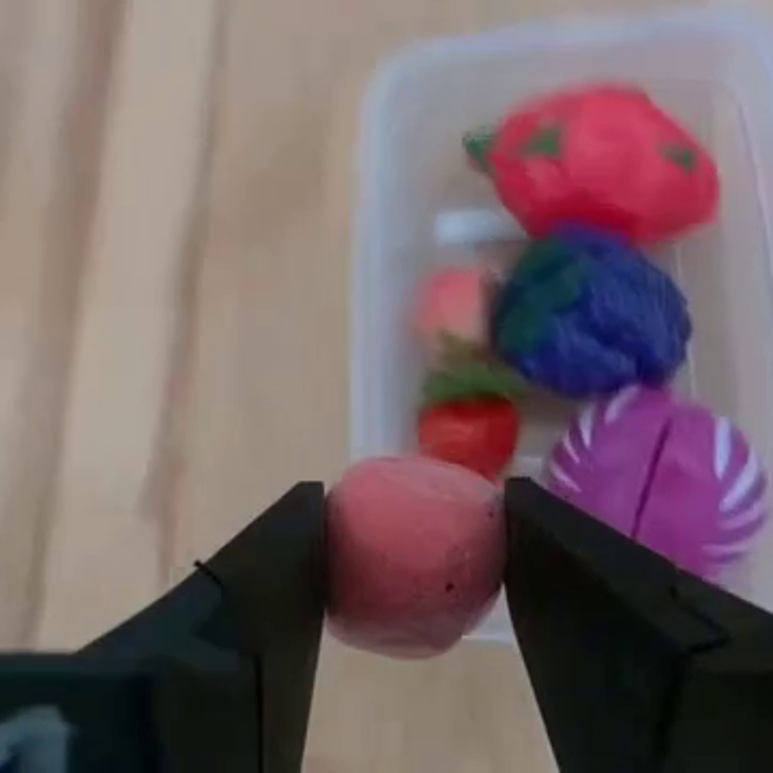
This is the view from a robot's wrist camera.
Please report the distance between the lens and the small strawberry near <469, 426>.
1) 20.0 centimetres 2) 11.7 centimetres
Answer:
1
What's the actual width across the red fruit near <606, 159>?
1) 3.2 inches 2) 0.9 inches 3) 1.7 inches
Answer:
3
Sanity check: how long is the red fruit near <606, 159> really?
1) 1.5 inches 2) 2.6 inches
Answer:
2
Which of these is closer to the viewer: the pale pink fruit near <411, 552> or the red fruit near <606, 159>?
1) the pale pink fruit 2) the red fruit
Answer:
1
